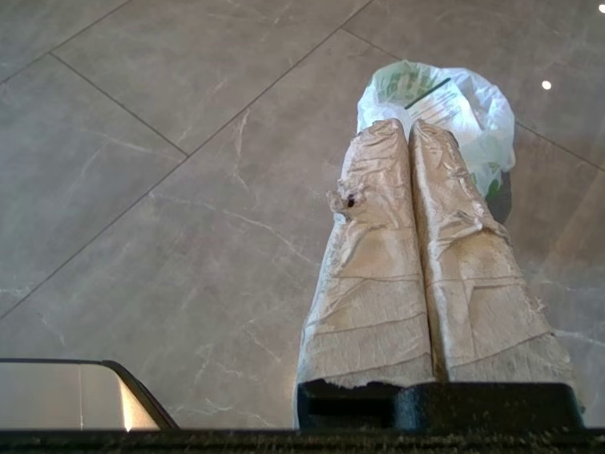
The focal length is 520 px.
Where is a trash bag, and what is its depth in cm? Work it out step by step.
Pixel: (413, 91)
Edge pixels: (371, 79), (513, 151)
Size in pixels = √((513 - 371)² + (151 - 79)²) = 159 px
Physical size ≈ 23.0 cm
Distance = focal length · physical size / size in pixels = 520 · 23.0 / 159 = 75.2 cm
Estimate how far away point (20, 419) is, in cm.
42.9
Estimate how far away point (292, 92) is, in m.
0.97
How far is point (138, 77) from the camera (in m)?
0.99
